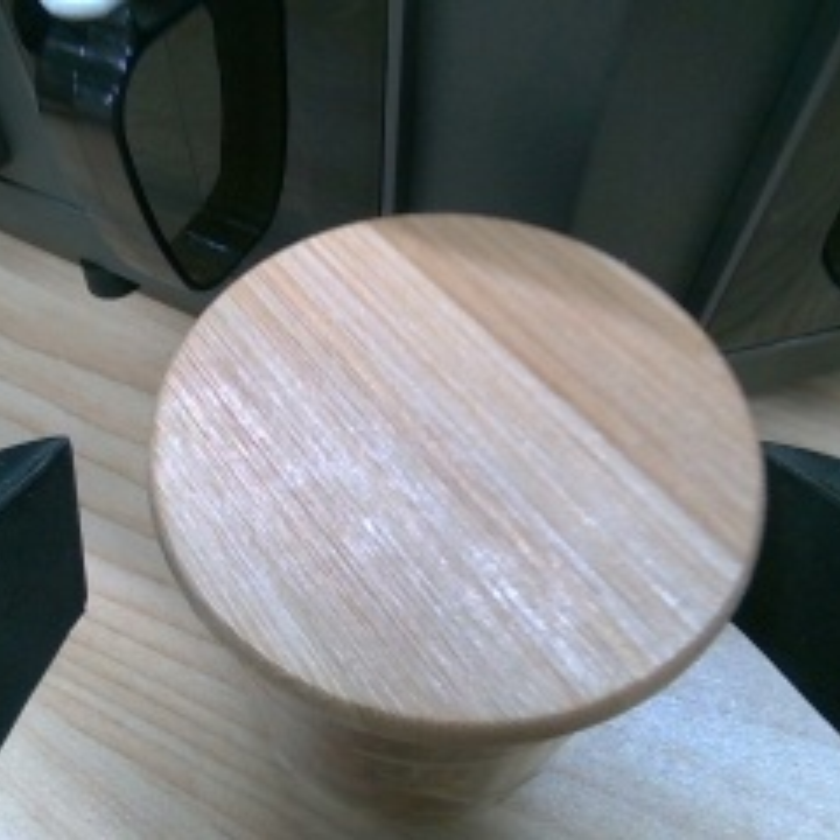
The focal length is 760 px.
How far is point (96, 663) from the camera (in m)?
0.149
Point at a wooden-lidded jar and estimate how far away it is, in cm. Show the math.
Pixel: (456, 474)
Edges: (152, 481), (761, 481)
Size in pixels = 761 - 152 = 609 px
Real size ~ 6.2 cm
Distance from the camera = focal length * real size / size in pixels = 760 * 6.2 / 609 = 7.7 cm
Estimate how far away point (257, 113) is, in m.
0.129
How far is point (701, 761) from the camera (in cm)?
13.6
